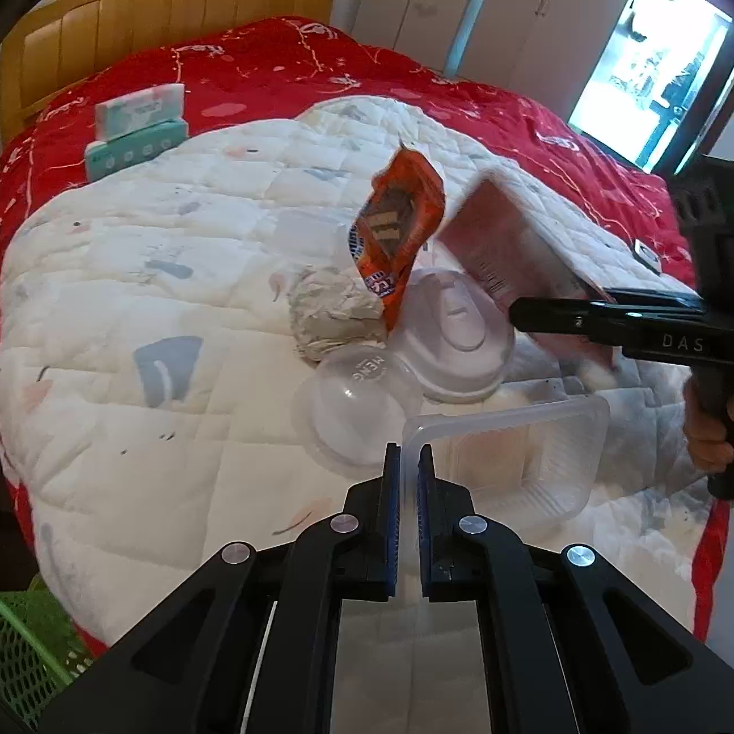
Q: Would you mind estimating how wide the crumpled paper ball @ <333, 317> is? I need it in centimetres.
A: roughly 4.7 cm
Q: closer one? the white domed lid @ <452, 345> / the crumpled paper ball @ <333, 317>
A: the crumpled paper ball
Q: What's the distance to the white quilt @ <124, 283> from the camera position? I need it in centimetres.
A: roughly 17.5 cm
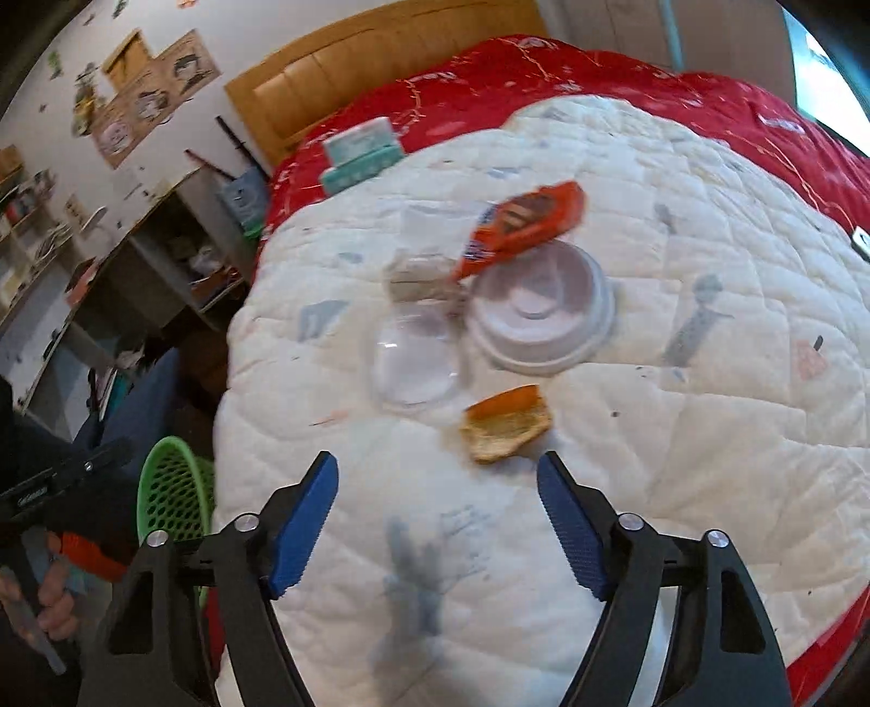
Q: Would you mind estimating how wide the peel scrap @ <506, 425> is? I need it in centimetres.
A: roughly 2.9 cm
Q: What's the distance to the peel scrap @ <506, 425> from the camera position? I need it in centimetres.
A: roughly 15.4 cm
